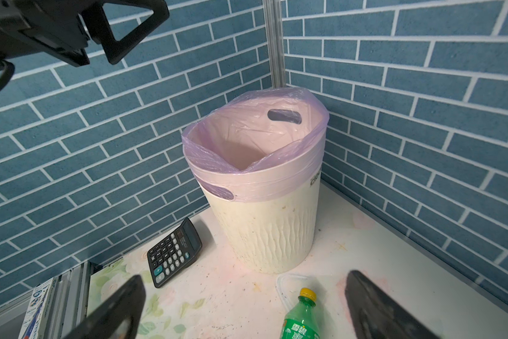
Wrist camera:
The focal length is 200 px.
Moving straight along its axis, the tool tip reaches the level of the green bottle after 129 mm.
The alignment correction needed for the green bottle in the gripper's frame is 96 mm right and 290 mm down.
